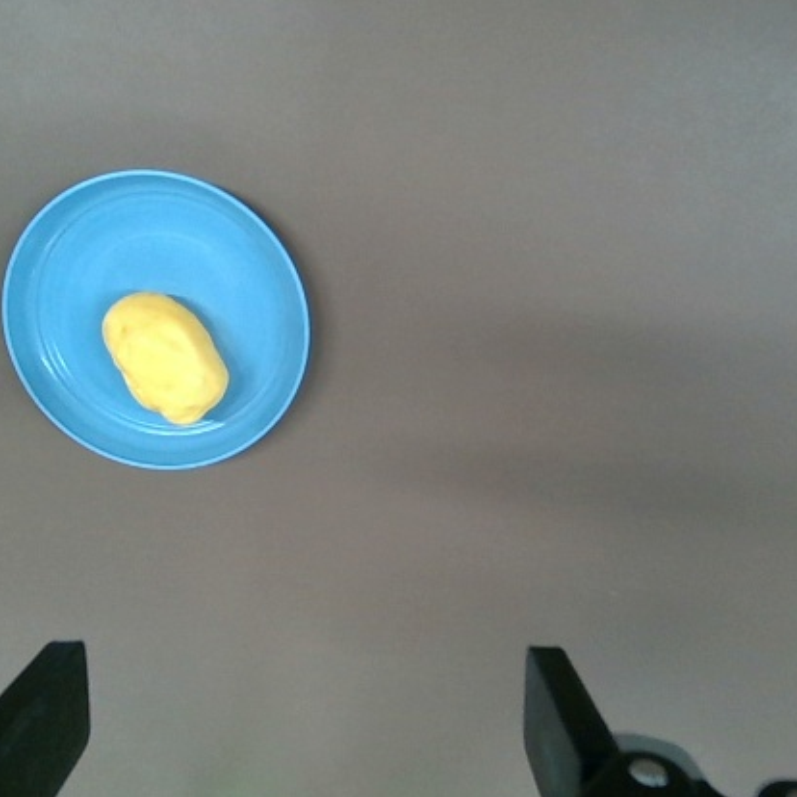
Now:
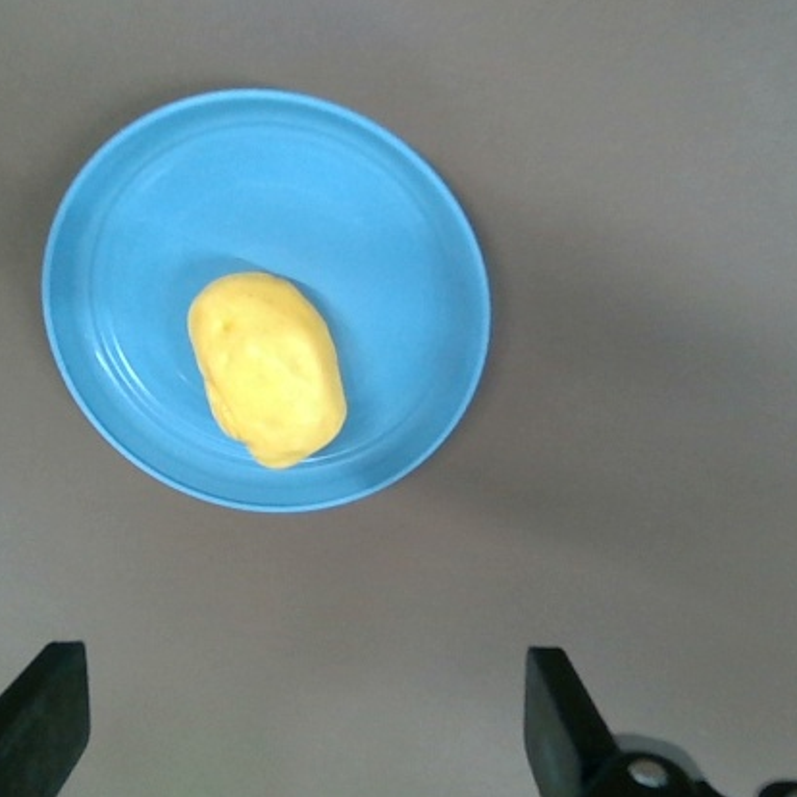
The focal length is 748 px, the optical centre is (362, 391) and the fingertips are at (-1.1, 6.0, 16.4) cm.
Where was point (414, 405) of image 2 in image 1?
[276, 364]
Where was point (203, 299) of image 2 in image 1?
[107, 315]
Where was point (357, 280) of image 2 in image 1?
[213, 285]
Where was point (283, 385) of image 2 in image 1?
[168, 359]
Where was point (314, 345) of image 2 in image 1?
[185, 329]
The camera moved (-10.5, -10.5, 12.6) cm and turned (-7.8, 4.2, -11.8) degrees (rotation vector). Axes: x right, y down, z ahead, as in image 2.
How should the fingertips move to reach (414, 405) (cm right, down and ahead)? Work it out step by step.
Same point in image 1: (276, 364)
Lens distortion: small
Corrected for the turn = (276, 364) rotated by (7.8, -4.2, 11.8) degrees = (237, 237)
Disparity in x = 237 - 414 = -177 px
Pixels from centre = 237 - 362 = -125 px
Depth = (focal length * move right - pixels from centre * move ahead) / disparity = (748 * (-10.5) - (-125) * 12.6) / (-177) = (-7854 - (-1575)) / (-177) = -6279 / (-177) = 35.5 cm
Right of the camera = (x - centre x) * depth / focal length = (414 - 362) * 35.5 / 748 = 2.5 cm
Down from the camera = (y - centre y) * depth / focal length = (405 - 391) * 35.5 / 748 = 0.7 cm
Offset = (right, down, depth) - fingertips = (2.5, 0.7, 35.5) - (-1.1, 6.0, 16.4) = (3.6, -5.3, 19.1) cm
Between the fingers? no
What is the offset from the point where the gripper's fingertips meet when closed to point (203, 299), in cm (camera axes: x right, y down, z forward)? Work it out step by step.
Same point in image 1: (107, 315)
Lens distortion: small
Corrected for the turn = (107, 315) rotated by (7.8, -4.2, 11.8) degrees = (69, 147)
Disparity in y = 147 - 299 = -152 px
Pixels from centre = 147 - 391 = -244 px
Depth = (focal length * move down - pixels from centre * move ahead) / disparity = (748 * (-10.5) - (-244) * 12.6) / (-152) = (-7854 - (-3074.4)) / (-152) = -4779.6 / (-152) = 31.4 cm
Right of the camera = (x - centre x) * depth / focal length = (203 - 362) * 31.4 / 748 = -6.7 cm
Down from the camera = (y - centre y) * depth / focal length = (299 - 391) * 31.4 / 748 = -3.9 cm
Offset = (right, down, depth) - fingertips = (-6.7, -3.9, 31.4) - (-1.1, 6.0, 16.4) = (-5.6, -9.9, 15.0) cm
Between the fingers? no
